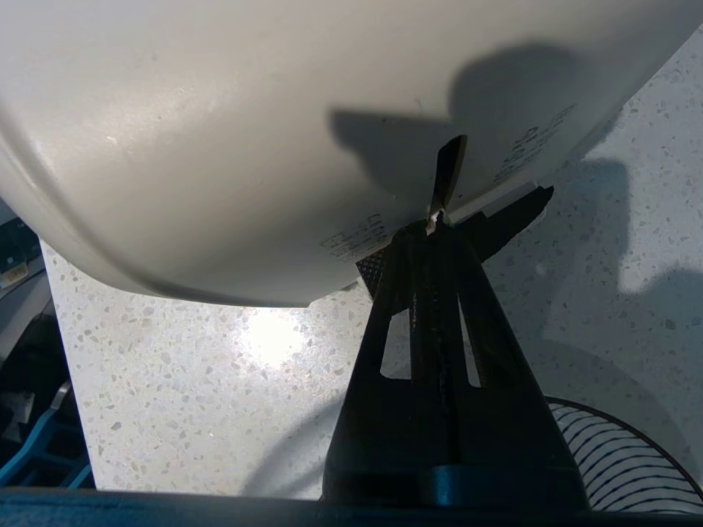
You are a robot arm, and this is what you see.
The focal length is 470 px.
The distance between the lens and the spot at pixel [646, 294] is 21.1 cm.
The camera depth at the spot at pixel [674, 240] is 21.1 cm.
The depth of the spot at pixel [595, 386] is 21.2 cm.
Given the spot at pixel [665, 489] and the spot at pixel [140, 391], the farther one from the lens is the spot at pixel [140, 391].
The distance from the camera to the spot at pixel [320, 318] is 22.3 cm.
